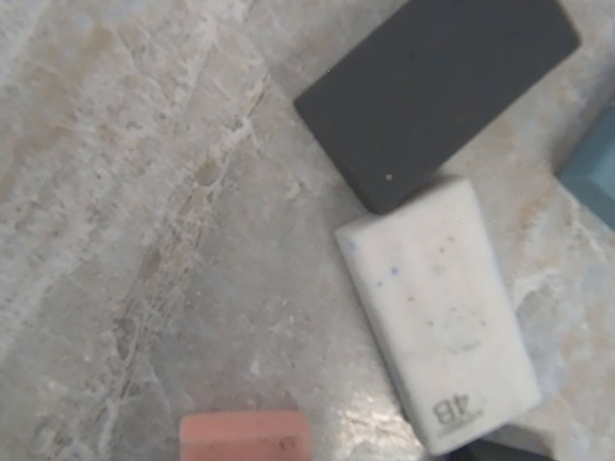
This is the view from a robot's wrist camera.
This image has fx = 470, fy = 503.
Q: Would pushing the pink rectangular rubber eraser seen at <243, 449> toward the white eraser seen at <419, 255> send it rightward in this image?
A: Yes
Q: Pulling a string tight with the pink rectangular rubber eraser seen at <243, 449> as the anchor and the white eraser seen at <419, 255> as the far end, which way does it stretch in the image, left or right?
A: Right
Q: If you swept your eyes down from the top edge of the picture, which of the pink rectangular rubber eraser seen at <243, 449> or the white eraser seen at <419, 255> would you come to first?
A: The white eraser
Q: Cropping in from just one edge, from which edge, top or bottom, would the pink rectangular rubber eraser seen at <243, 449> survive longer than the white eraser seen at <419, 255>?
A: Top
